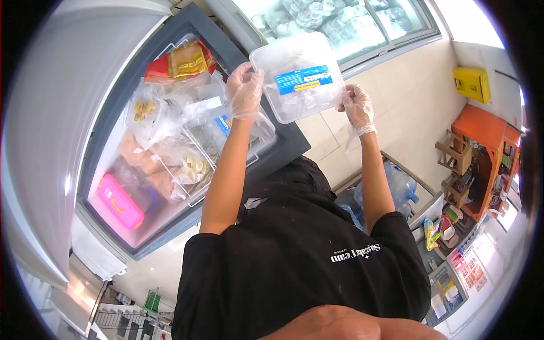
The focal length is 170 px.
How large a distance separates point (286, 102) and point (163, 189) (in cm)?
85.7

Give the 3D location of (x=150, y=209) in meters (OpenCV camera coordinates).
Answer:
(-0.904, 0.285, 1.118)

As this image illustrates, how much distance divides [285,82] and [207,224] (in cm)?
35.3

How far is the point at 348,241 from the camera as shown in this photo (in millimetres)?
221

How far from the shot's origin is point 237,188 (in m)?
0.36

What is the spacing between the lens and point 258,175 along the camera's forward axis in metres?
0.58

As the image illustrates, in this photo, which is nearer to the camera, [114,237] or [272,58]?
[272,58]

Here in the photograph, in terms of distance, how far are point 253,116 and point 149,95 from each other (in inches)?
17.08

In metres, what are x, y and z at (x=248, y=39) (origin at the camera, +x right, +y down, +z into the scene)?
(-0.049, -0.371, 0.380)

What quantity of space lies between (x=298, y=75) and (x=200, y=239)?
412 millimetres

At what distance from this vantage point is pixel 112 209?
2.879 ft

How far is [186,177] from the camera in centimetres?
71.3

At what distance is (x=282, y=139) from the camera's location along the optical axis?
57.8 cm

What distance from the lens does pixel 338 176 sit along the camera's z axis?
1603 millimetres

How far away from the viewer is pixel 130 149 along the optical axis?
0.77m

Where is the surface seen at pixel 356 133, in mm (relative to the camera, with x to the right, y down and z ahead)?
(204, -91, 351)

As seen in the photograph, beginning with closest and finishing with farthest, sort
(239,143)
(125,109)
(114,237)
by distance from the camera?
1. (239,143)
2. (125,109)
3. (114,237)

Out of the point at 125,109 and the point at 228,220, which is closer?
the point at 228,220

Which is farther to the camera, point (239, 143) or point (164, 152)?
point (164, 152)

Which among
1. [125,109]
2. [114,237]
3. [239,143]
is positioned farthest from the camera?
[114,237]

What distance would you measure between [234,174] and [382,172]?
1.097 feet

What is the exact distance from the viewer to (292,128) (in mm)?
551

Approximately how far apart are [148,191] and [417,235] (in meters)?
1.87
